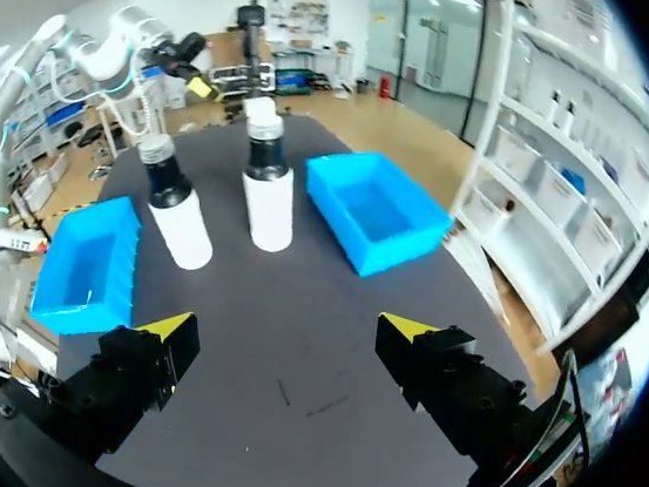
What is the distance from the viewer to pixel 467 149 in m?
2.74

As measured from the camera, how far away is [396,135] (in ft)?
8.71

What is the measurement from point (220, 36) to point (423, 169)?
352.9cm

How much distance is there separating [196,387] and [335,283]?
232mm

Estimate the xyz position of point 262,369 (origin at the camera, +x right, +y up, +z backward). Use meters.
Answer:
(-0.069, -0.147, -0.256)

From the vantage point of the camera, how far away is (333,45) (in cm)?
358.0

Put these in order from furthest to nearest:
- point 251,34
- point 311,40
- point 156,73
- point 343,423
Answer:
point 311,40 > point 156,73 > point 251,34 > point 343,423

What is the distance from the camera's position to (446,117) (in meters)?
3.12

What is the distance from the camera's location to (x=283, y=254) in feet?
1.24

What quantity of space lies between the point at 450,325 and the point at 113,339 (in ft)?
1.22

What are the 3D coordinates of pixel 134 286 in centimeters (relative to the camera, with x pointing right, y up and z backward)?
(-28.4, -7.1, -29.1)

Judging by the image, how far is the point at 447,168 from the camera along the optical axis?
89.32 inches

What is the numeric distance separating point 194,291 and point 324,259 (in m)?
0.20

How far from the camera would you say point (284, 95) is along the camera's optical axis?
3.40m

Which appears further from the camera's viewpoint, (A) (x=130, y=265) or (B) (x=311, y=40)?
(B) (x=311, y=40)

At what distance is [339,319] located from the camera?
31.3 cm

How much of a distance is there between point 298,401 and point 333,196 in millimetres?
291

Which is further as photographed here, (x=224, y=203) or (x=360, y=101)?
(x=360, y=101)

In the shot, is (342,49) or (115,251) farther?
(342,49)

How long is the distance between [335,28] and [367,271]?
499.9 centimetres

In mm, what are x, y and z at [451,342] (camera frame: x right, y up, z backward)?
(42, -32, -69)

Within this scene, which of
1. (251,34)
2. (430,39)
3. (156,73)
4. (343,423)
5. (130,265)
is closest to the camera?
(343,423)

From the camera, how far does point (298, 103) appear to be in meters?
3.15
